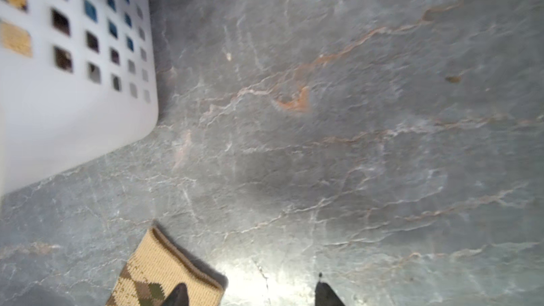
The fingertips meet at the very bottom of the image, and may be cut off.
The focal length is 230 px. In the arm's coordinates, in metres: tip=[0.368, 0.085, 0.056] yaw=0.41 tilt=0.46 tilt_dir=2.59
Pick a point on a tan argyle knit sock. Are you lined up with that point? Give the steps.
Tan argyle knit sock: pixel (157, 268)
Going straight down, the gripper lands at: (270, 253)
Gap right in the image ≈ -0.081 m
Gap up in the image ≈ -0.021 m
Image right, in the arm's axes = (cos(yaw), sin(yaw)) = (cos(0.41), sin(0.41)) = (0.917, 0.399)
Image up, in the arm's axes = (-sin(yaw), cos(yaw)) = (-0.399, 0.917)
Move = gap right × image right + gap up × image up = -0.081 × (0.917, 0.399) + (-0.021) × (-0.399, 0.917) = (-0.066, -0.052) m
Target = tip + move = (0.368, 0.085) + (-0.066, -0.052) = (0.302, 0.033) m
Length of the move = √((-0.066)² + (-0.052)²) = 0.084 m
Lined up (within 0.02 m)? 0.084 ≥ 0.02, so no
